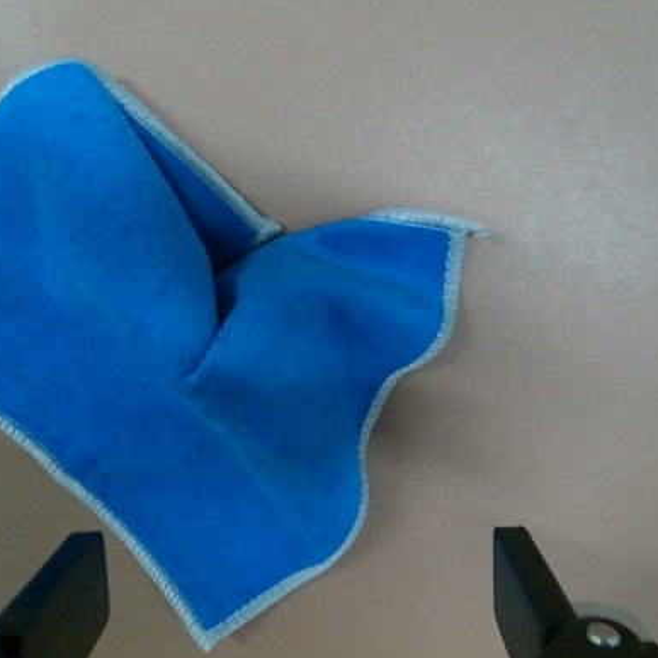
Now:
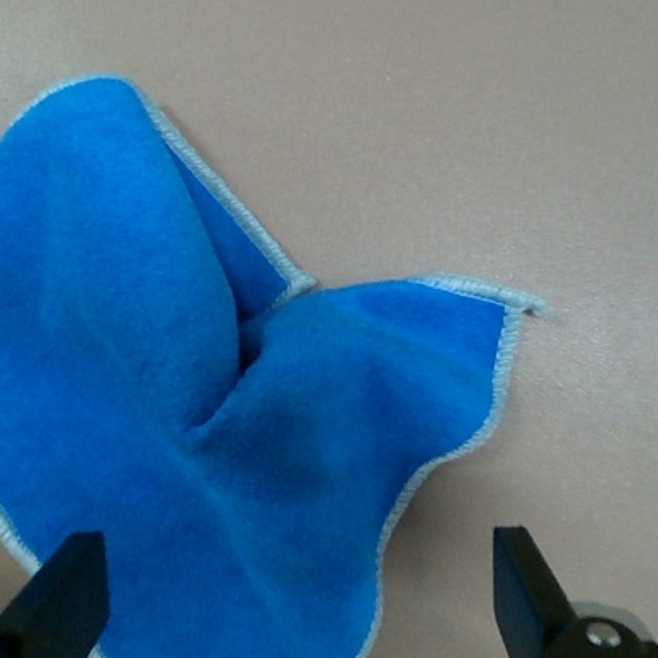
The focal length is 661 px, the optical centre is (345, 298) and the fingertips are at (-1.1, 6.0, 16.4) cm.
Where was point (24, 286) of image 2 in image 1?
[27, 260]
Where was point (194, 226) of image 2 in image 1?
[164, 198]
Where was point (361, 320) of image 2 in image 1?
[321, 261]
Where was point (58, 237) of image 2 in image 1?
[48, 218]
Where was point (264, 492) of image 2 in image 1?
[251, 419]
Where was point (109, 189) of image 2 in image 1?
[84, 175]
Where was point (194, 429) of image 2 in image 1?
[186, 378]
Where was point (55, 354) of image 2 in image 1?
[64, 316]
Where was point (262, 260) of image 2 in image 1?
[231, 213]
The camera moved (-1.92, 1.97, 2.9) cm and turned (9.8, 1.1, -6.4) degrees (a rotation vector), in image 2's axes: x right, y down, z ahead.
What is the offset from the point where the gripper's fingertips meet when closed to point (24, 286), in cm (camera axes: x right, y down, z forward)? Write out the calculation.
In image 1: (27, 260)
Lens distortion: small
Without the rotation = (27, 260) rotated by (-9.8, -1.1, 6.4) degrees = (11, 337)
Parallax in y = 337 - 286 = 51 px
Pixels from centre = 337 - 298 = 39 px
Depth = (focal length * move down - pixels from centre * move ahead) / parallax = (661 * 1.97 - 39 * 2.9) / 51 = (1302.17 - 113.1) / 51 = 1189.07 / 51 = 23.3 cm
Right of the camera = (x - centre x) * depth / focal length = (24 - 345) * 23.3 / 661 = -11.3 cm
Down from the camera = (y - centre y) * depth / focal length = (286 - 298) * 23.3 / 661 = -0.4 cm
Offset = (right, down, depth) - fingertips = (-11.3, -0.4, 23.3) - (-1.1, 6.0, 16.4) = (-10.2, -6.4, 6.9) cm
Is that point where the fingertips would close? no
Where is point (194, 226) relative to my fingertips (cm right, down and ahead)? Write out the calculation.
In image 1: (164, 198)
Lens distortion: small
Without the rotation = (164, 198) rotated by (-9.8, -1.1, 6.4) degrees = (159, 291)
Parallax in y = 291 - 226 = 65 px
Pixels from centre = 291 - 298 = -7 px
Depth = (focal length * move down - pixels from centre * move ahead) / parallax = (661 * 1.97 - (-7) * 2.9) / 65 = (1302.17 - (-20.3)) / 65 = 1322.47 / 65 = 20.3 cm
Right of the camera = (x - centre x) * depth / focal length = (194 - 345) * 20.3 / 661 = -4.6 cm
Down from the camera = (y - centre y) * depth / focal length = (226 - 298) * 20.3 / 661 = -2.2 cm
Offset = (right, down, depth) - fingertips = (-4.6, -2.2, 20.3) - (-1.1, 6.0, 16.4) = (-3.5, -8.2, 3.9) cm
Is that point where the fingertips would close? no
